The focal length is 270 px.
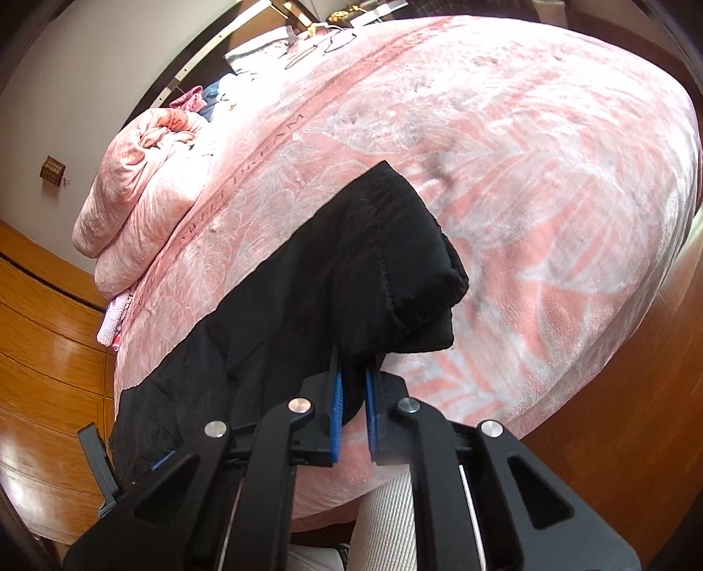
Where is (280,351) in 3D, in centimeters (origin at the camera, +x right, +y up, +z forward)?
(-6.0, -5.1, 21.0)

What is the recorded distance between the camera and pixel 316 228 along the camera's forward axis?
23.3 centimetres

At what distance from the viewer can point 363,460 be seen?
14.7 centimetres

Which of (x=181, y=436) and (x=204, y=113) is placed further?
(x=204, y=113)

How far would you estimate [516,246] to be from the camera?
14.9 centimetres

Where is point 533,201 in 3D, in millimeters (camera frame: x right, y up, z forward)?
(126, 61, 152)

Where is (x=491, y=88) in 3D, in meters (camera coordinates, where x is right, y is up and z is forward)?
(0.163, 0.238, 0.221)

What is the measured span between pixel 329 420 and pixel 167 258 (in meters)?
0.717

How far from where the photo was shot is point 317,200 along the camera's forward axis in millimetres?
297

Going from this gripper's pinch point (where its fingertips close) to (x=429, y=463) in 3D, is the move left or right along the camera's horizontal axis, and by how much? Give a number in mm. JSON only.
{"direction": "right", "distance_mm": 17}

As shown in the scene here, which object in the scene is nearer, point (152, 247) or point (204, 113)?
point (152, 247)

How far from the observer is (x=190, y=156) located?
0.719 meters

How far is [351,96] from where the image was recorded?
1.226ft

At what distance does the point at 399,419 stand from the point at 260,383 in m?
0.164

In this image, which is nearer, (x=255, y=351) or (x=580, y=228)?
(x=580, y=228)

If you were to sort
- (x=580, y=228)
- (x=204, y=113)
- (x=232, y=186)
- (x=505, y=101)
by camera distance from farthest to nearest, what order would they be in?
1. (x=204, y=113)
2. (x=232, y=186)
3. (x=505, y=101)
4. (x=580, y=228)

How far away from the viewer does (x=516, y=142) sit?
0.589 feet

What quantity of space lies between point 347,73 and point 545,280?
0.575m

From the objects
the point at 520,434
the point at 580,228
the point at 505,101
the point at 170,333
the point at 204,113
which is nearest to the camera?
the point at 580,228

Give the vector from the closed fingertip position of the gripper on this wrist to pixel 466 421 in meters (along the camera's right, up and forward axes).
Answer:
(0.064, -0.039, 0.002)

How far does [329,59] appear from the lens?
57.9cm

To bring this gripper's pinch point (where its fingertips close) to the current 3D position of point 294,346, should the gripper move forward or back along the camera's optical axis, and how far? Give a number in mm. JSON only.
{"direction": "forward", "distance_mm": 75}

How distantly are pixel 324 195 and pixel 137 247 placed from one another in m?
0.726

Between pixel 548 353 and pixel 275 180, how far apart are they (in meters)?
0.407

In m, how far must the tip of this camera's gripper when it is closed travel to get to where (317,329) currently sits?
0.075

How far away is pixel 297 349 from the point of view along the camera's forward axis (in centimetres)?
20.2

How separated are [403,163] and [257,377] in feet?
0.797
